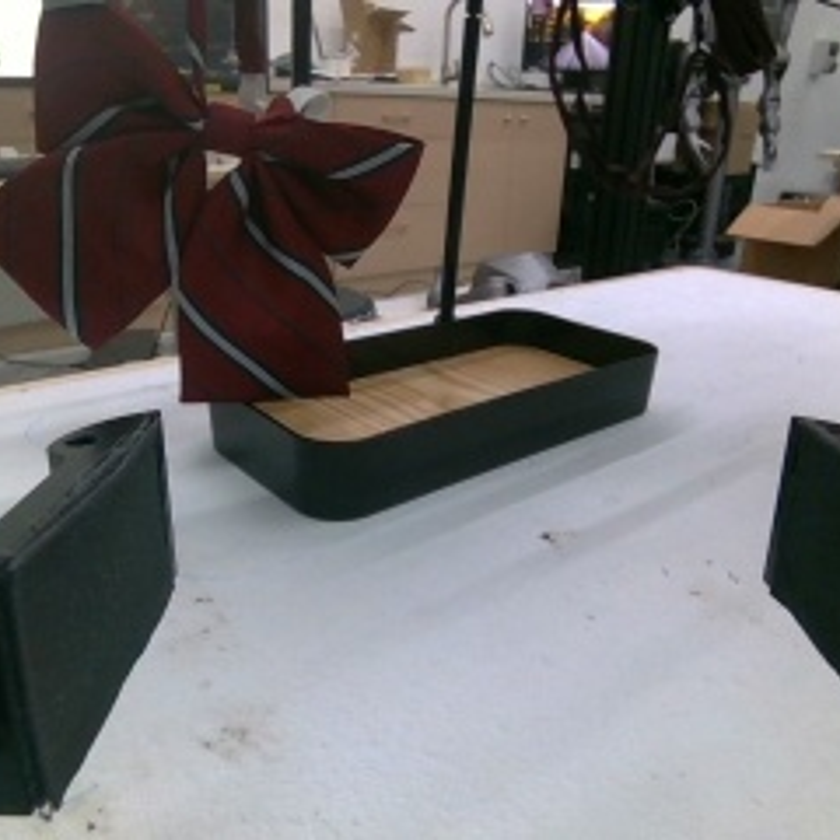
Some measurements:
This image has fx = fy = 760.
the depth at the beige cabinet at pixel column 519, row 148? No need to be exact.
330 cm
